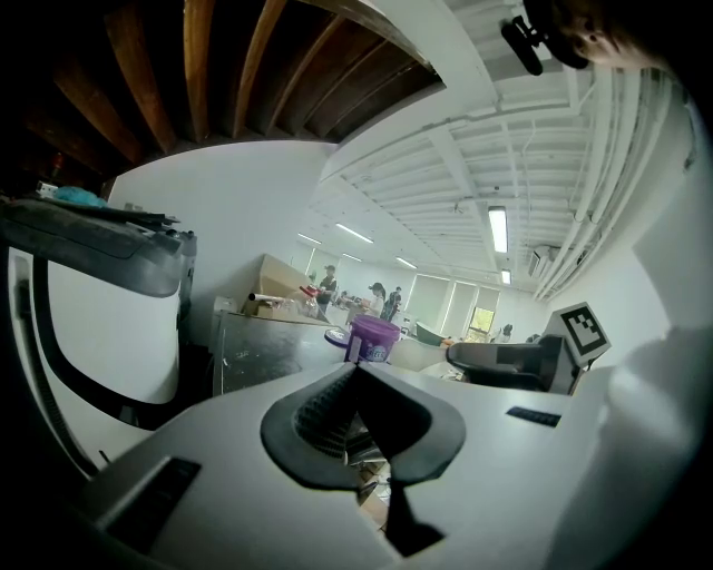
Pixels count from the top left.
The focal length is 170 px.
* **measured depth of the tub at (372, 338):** 0.48 m
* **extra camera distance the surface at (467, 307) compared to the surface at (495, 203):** 3.02 m
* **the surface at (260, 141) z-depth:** 1.09 m
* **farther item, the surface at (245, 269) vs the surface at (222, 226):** the surface at (245, 269)
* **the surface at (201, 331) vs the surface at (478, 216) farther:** the surface at (478, 216)
